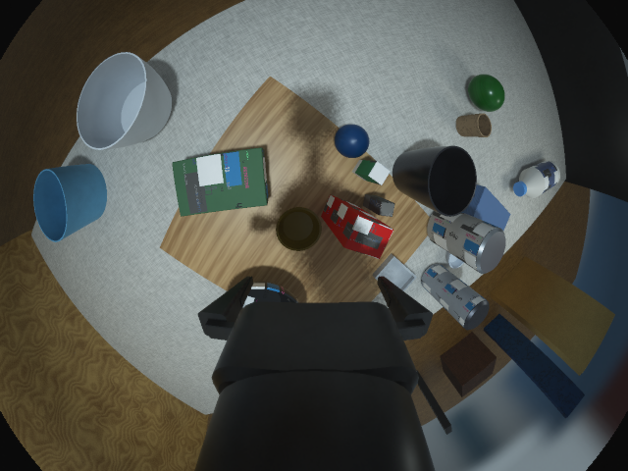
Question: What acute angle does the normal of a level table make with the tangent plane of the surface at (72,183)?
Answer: About 1°.

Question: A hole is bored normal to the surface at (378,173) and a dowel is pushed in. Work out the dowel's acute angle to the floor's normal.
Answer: About 1°.

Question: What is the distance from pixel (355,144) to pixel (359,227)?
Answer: About 10.4cm.

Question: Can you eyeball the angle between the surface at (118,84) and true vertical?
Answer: About 9°.

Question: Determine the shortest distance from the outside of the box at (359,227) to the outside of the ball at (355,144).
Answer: About 5.2cm.

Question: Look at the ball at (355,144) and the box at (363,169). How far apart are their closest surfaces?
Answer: About 0.8cm.

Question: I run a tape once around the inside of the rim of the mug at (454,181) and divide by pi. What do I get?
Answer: About 7.7cm.

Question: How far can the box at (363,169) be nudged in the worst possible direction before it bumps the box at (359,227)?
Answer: About 3.6cm.

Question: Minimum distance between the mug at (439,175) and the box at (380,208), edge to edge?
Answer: About 2.7cm.

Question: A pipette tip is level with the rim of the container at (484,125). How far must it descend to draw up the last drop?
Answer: About 4.4cm.

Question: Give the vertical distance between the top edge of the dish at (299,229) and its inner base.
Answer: About 1.5cm.

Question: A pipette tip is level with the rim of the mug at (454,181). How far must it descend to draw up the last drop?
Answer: About 9.0cm.

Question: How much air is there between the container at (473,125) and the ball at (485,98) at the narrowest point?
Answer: About 2.1cm.

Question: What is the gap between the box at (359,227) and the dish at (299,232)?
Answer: About 0.4cm.

